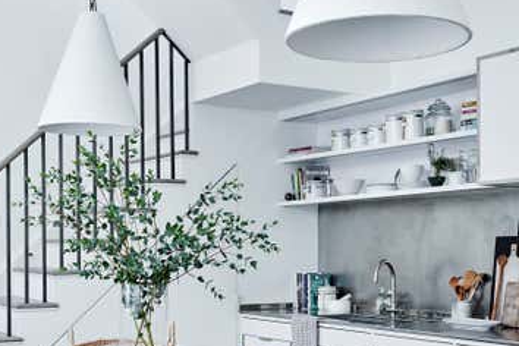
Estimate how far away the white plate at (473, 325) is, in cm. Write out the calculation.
Edge pixels: (442, 320), (498, 324)
Physical size ≈ 29.8 cm
Size in pixels = √((498 - 442)² + (324 - 320)²) = 56 px
Focal length ≈ 860 px
Distance = focal length · physical size / size in pixels = 860 · 29.8 / 56 = 457.6 cm
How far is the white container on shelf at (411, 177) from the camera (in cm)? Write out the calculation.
Edge pixels: (393, 176), (425, 176)
Physical size ≈ 18.5 cm
Size in pixels = 425 - 393 = 32 px
Distance = focal length · physical size / size in pixels = 860 · 18.5 / 32 = 497.2 cm
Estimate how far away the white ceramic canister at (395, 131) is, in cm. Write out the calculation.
Edge pixels: (393, 115), (393, 143)
Physical size ≈ 17.0 cm
Size in pixels = 143 - 115 = 28 px
Distance = focal length · physical size / size in pixels = 860 · 17.0 / 28 = 522.1 cm
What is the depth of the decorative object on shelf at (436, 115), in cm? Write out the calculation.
Edge pixels: (438, 99), (438, 135)
Physical size ≈ 20.6 cm
Size in pixels = 135 - 99 = 36 px
Distance = focal length · physical size / size in pixels = 860 · 20.6 / 36 = 492.1 cm
